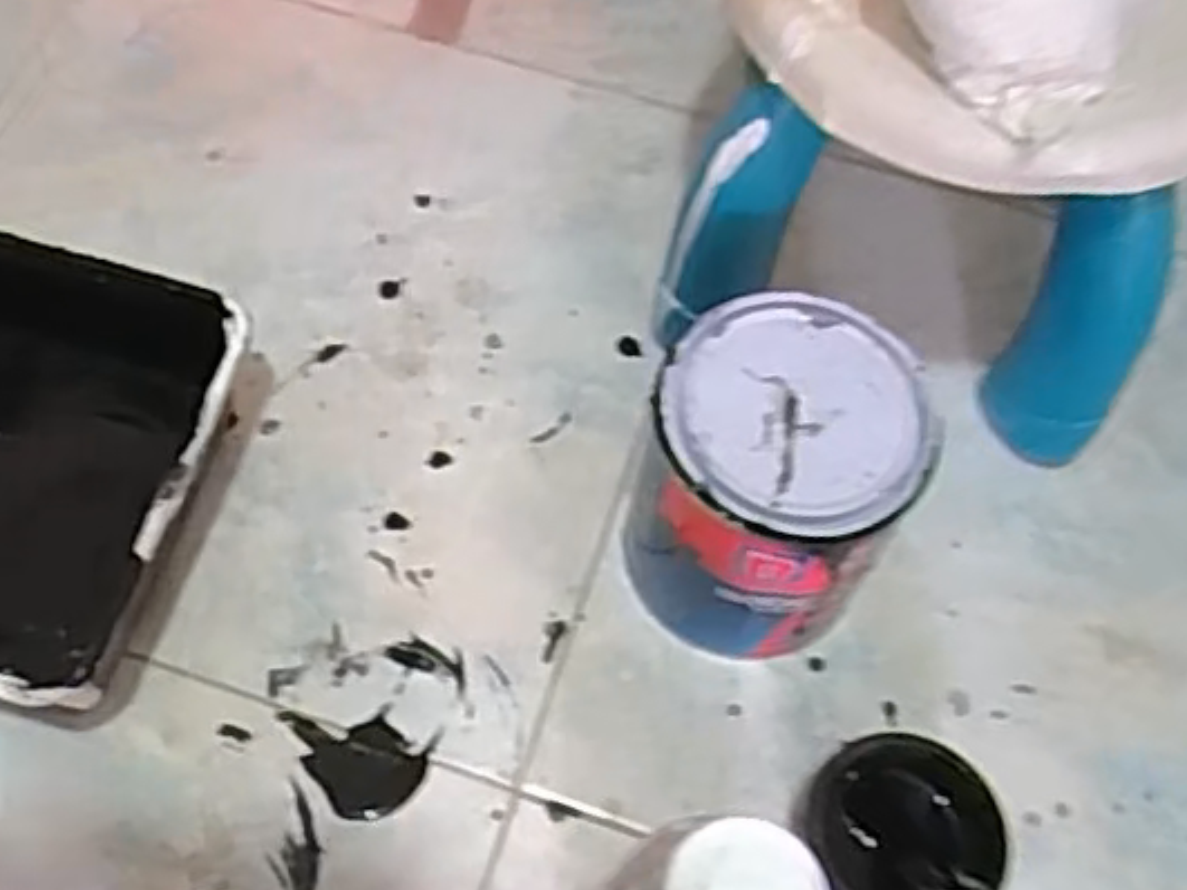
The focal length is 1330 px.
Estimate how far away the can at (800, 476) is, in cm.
56.6
